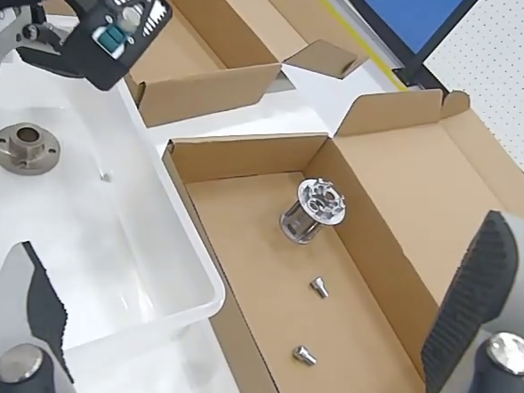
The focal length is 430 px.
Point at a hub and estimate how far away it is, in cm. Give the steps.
Pixel: (24, 146)
Opposite edges: (26, 122), (26, 175)
Apparent size = 175 - 122 = 53 px
Real size ≈ 4.8 cm
Depth = focal length × real size / apparent size = 430 × 4.8 / 53 = 38.9 cm
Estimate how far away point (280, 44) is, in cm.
67.4
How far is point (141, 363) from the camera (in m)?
0.326
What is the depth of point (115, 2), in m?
0.242
